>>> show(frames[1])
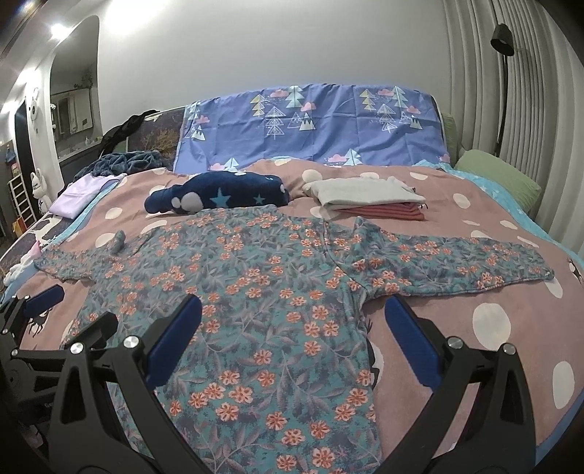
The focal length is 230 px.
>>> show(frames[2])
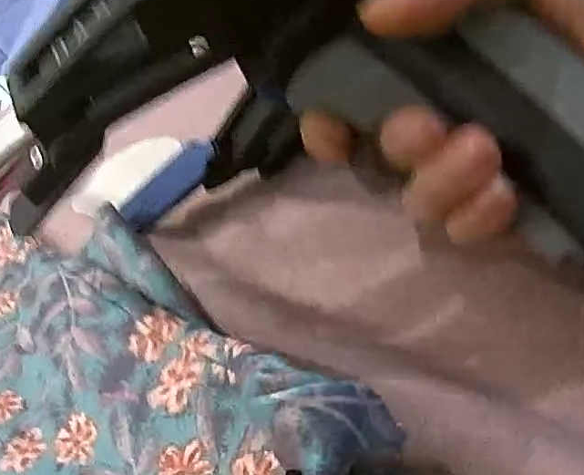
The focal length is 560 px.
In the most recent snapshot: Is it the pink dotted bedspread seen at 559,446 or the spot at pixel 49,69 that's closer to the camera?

The pink dotted bedspread seen at 559,446.

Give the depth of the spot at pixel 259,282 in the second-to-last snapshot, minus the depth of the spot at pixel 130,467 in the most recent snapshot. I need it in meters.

0.152 metres.

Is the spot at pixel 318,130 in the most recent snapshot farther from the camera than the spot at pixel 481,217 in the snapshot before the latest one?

No.

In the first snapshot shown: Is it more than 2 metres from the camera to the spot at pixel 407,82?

No.

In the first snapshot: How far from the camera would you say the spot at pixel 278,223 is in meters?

0.419 metres.

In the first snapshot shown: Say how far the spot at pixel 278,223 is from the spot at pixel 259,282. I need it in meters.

0.150 metres.

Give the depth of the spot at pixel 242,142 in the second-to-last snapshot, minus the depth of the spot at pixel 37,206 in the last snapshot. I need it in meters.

0.879 metres.

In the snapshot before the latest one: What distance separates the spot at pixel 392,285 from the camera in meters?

0.245 metres.

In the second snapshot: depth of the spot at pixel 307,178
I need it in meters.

0.225 metres.

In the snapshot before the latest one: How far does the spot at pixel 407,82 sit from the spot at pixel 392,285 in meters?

1.407 metres.

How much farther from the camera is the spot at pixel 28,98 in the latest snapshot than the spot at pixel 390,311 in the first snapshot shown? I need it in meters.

0.039 metres.

